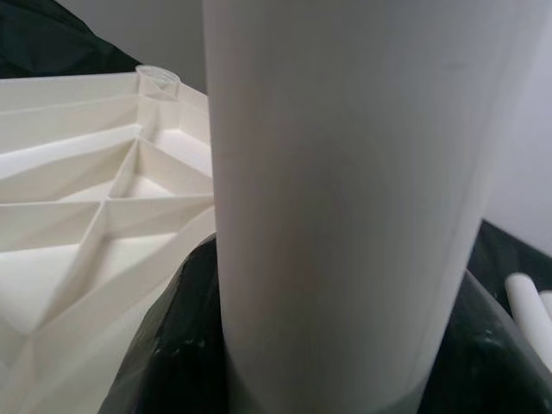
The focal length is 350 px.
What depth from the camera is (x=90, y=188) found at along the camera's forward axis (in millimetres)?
262

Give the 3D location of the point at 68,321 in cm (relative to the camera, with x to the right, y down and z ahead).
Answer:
(-10.0, 5.7, 16.9)

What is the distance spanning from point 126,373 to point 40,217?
7.46 inches

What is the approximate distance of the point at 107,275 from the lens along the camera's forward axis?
20.1 centimetres

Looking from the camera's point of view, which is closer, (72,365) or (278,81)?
(278,81)

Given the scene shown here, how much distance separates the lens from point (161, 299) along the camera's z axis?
64 mm

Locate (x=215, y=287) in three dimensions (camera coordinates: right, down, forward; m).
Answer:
(-0.011, 0.015, 0.063)

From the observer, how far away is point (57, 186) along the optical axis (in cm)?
24.9

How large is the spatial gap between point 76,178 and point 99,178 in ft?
0.053

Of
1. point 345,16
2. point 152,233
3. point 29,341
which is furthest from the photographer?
point 152,233

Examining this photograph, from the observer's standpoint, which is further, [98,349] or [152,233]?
[152,233]

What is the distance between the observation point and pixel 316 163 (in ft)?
0.169

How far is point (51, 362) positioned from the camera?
0.496 feet

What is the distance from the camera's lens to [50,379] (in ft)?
0.477

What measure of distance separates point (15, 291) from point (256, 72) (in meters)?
0.177

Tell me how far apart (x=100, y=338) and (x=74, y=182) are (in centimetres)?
13.9

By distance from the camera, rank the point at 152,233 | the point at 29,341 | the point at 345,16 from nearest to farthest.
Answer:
1. the point at 345,16
2. the point at 29,341
3. the point at 152,233

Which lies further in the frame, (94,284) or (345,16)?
(94,284)

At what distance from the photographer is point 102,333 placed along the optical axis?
0.171 m

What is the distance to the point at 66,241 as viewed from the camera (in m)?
0.206

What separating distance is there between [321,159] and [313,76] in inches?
0.46

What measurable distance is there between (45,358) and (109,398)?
0.126 metres

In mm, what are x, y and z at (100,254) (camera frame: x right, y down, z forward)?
(-106, 31, 210)
